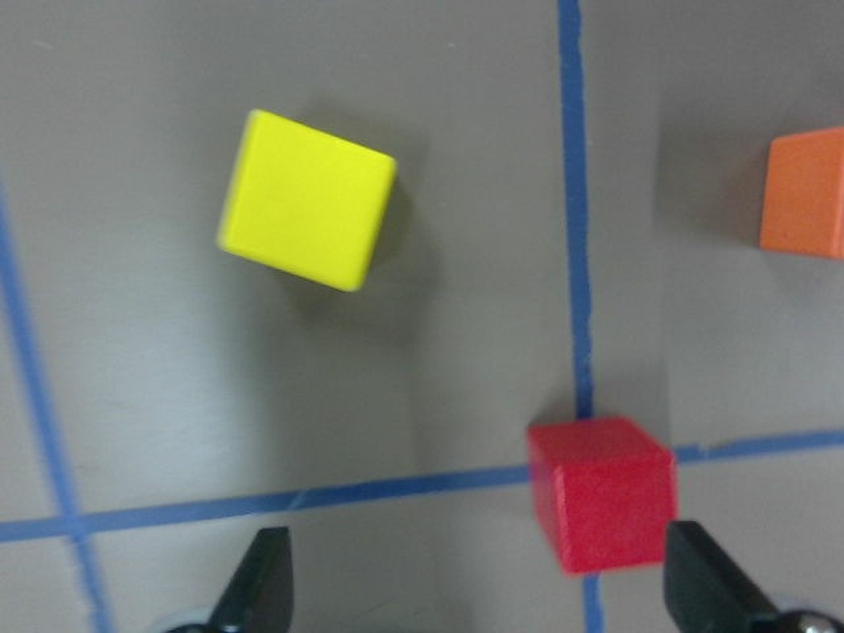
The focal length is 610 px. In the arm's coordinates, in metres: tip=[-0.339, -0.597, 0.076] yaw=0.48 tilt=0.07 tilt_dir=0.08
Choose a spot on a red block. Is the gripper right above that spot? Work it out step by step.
Red block: pixel (602, 475)
Where the gripper would land: (442, 422)
Error right in the picture ≈ 0.053 m
Error up in the picture ≈ -0.007 m
Picture right, in the arm's axes = (cos(yaw), sin(yaw)) = (cos(0.48), sin(0.48)) = (0.887, 0.462)
Picture up, in the arm's axes = (-sin(yaw), cos(yaw)) = (-0.462, 0.887)
Move = error right × picture right + error up × picture up = 0.053 × (0.887, 0.462) + (-0.007) × (-0.462, 0.887) = (0.050, 0.018) m
Target = tip + move = (-0.339, -0.597) + (0.050, 0.018) = (-0.289, -0.579) m
Distance to move = √(0.050² + 0.018²) = 0.053 m
Lined up (within 0.02 m)? 0.053 ≥ 0.02, so no
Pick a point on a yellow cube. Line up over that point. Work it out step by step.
Yellow cube: pixel (309, 191)
Where the gripper would land: (442, 422)
Error right in the picture ≈ -0.044 m
Error up in the picture ≈ 0.093 m
Picture right, in the arm's axes = (cos(yaw), sin(yaw)) = (cos(0.48), sin(0.48)) = (0.887, 0.462)
Picture up, in the arm's axes = (-sin(yaw), cos(yaw)) = (-0.462, 0.887)
Move = error right × picture right + error up × picture up = -0.044 × (0.887, 0.462) + 0.093 × (-0.462, 0.887) = (-0.082, 0.062) m
Target = tip + move = (-0.339, -0.597) + (-0.082, 0.062) = (-0.421, -0.535) m
Distance to move = √((-0.082)² + 0.062²) = 0.103 m
Lined up before the move (within 0.02 m)? 0.103 ≥ 0.02, so no
